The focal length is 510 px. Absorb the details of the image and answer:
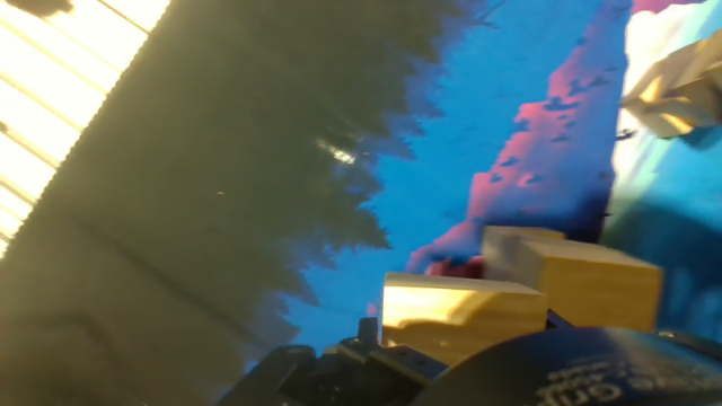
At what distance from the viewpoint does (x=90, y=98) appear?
0.504 meters

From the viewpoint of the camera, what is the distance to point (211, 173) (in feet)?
1.641

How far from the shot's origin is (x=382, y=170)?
1.610 ft

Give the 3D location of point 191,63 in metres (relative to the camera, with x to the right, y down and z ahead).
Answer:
(-0.172, -0.137, 0.496)

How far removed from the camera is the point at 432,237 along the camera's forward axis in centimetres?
49.1

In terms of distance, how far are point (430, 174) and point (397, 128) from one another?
0.178 feet

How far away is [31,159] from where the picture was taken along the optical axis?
1.675ft

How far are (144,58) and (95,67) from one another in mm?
51

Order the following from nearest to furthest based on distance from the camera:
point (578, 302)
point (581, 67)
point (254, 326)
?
point (578, 302)
point (581, 67)
point (254, 326)

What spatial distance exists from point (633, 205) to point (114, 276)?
50.7cm

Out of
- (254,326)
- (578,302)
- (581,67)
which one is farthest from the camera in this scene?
(254,326)

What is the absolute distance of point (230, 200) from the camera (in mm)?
501

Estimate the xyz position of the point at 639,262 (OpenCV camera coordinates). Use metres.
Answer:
(0.143, 0.030, 0.270)

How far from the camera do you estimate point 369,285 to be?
49.8 centimetres

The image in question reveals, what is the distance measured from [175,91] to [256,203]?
0.134 metres

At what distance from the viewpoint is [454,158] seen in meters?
0.486

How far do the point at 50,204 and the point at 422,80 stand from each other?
388mm

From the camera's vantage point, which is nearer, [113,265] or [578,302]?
[578,302]

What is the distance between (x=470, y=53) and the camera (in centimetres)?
48.0

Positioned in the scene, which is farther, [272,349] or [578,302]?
[272,349]

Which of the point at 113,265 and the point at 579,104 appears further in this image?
the point at 113,265

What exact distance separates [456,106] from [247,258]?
0.251m

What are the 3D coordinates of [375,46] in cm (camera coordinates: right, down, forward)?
(0.6, -15.0, 48.5)
